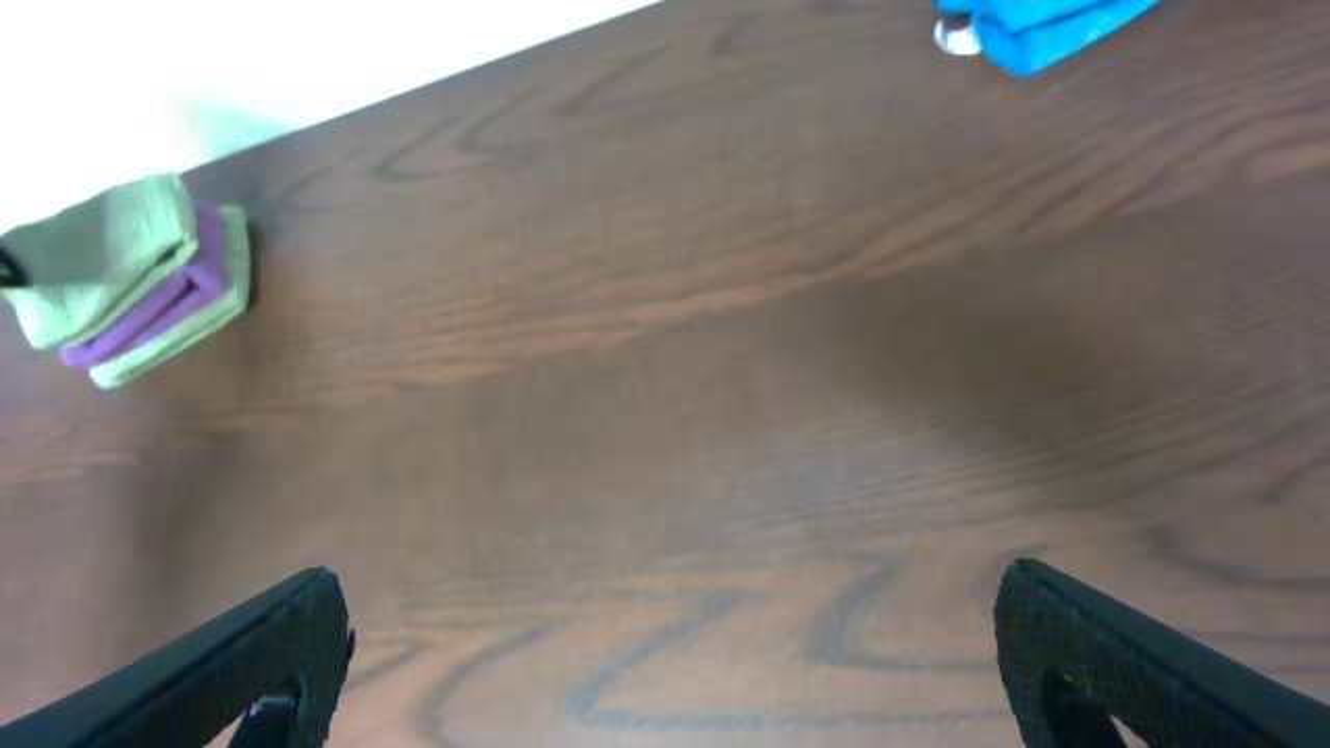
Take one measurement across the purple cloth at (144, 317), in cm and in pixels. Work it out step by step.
Real size ~ 14.5 cm
Edges: (102, 362), (223, 236)
Apparent size = sqrt((223 - 102)**2 + (362 - 236)**2) = 175 px
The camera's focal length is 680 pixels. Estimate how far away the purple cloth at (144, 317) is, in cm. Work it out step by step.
Depth = focal length * real size / apparent size = 680 * 14.5 / 175 = 56.3 cm
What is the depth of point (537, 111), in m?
0.60
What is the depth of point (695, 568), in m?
0.39
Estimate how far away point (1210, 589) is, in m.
0.31
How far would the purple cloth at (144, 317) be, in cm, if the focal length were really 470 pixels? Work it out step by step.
Depth = focal length * real size / apparent size = 470 * 14.5 / 175 = 38.9 cm
